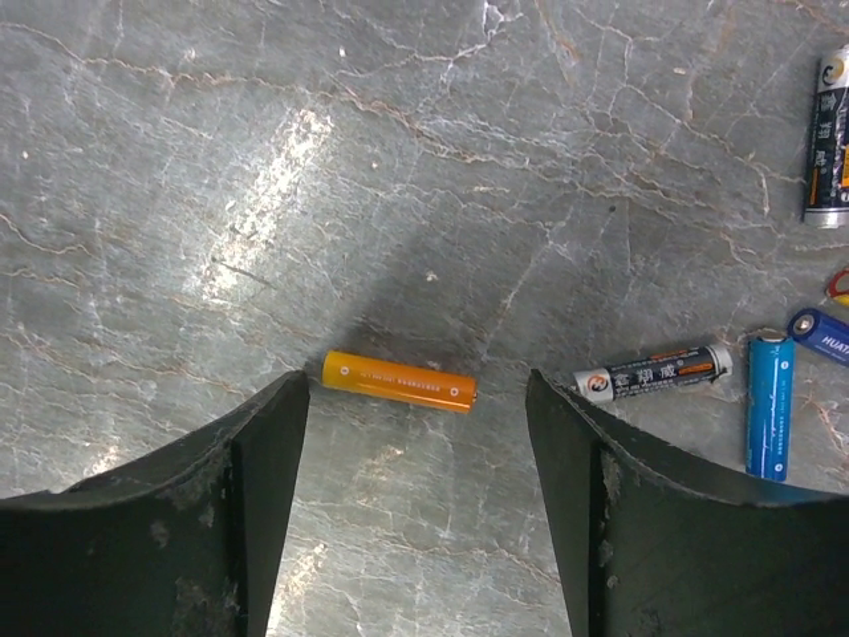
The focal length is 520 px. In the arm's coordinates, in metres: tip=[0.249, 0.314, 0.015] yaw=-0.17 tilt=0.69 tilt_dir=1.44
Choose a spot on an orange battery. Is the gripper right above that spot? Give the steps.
Orange battery: at (349, 372)
Going straight down, the gripper lands at: (414, 382)
Gap right in the image ~ -0.018 m
Gap up in the image ~ 0.004 m
Image right, in the arm's axes = (cos(yaw), sin(yaw)) = (cos(-0.17), sin(-0.17)) = (0.986, -0.169)
Image up, in the arm's axes = (-sin(yaw), cos(yaw)) = (0.169, 0.986)
Move = gap right * image right + gap up * image up = -0.018 * (0.986, -0.169) + 0.004 * (0.169, 0.986) = (-0.017, 0.007) m
New position = tip + move = (0.249, 0.314) + (-0.017, 0.007) = (0.232, 0.321) m
Distance to move = sqrt((-0.017)**2 + 0.007**2) = 0.018 m
Lined up (within 0.02 m)? 0.018 < 0.02, so yes
